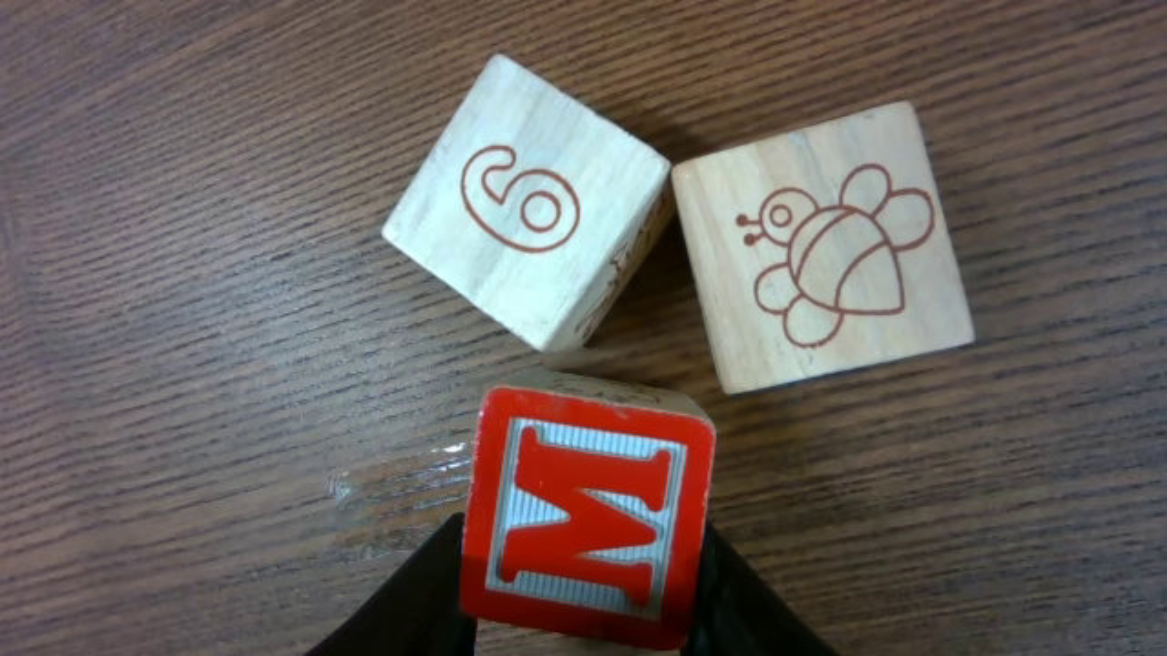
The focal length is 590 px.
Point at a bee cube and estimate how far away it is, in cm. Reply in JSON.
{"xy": [812, 215], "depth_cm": 7.2}
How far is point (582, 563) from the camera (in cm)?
7.5
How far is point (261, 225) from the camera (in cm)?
12.2
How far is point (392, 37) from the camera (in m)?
0.117
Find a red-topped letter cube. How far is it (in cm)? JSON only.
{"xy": [593, 447], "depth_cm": 7.5}
